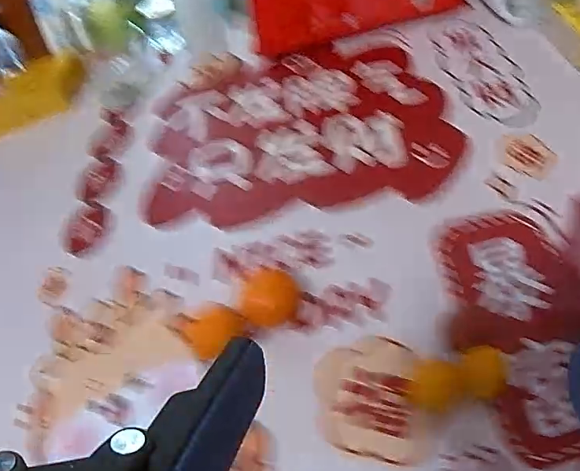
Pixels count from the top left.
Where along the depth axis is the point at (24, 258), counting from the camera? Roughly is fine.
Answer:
Estimated at 47 centimetres.
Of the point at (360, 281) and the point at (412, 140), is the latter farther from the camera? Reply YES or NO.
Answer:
YES
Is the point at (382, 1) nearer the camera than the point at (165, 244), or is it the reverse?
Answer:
The closer one is the point at (165, 244).
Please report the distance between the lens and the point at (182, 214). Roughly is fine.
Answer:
Roughly 45 centimetres from the viewpoint.
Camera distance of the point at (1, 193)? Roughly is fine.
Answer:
55 centimetres, roughly.
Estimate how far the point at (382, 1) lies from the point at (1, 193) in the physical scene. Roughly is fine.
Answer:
It comes to 55 centimetres.
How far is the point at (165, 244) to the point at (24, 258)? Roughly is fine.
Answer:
Close to 18 centimetres.
